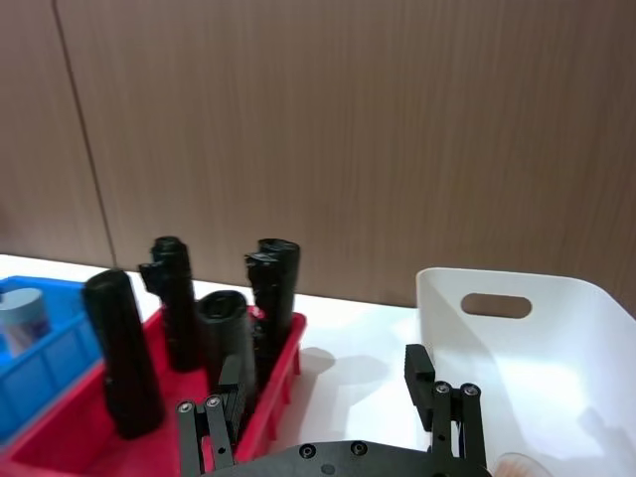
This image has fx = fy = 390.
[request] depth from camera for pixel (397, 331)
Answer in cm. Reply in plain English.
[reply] Pixel (397, 331) has a depth from the camera of 54.3 cm.
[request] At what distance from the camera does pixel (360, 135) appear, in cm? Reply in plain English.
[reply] From the lens, pixel (360, 135) is about 52.2 cm away.
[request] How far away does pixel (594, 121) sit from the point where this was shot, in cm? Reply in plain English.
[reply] Pixel (594, 121) sits 44.6 cm from the camera.
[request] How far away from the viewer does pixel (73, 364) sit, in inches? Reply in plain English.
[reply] Pixel (73, 364) sits 17.7 in from the camera.
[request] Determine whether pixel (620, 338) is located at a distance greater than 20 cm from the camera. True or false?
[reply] true
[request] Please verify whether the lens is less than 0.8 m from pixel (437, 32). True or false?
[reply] true
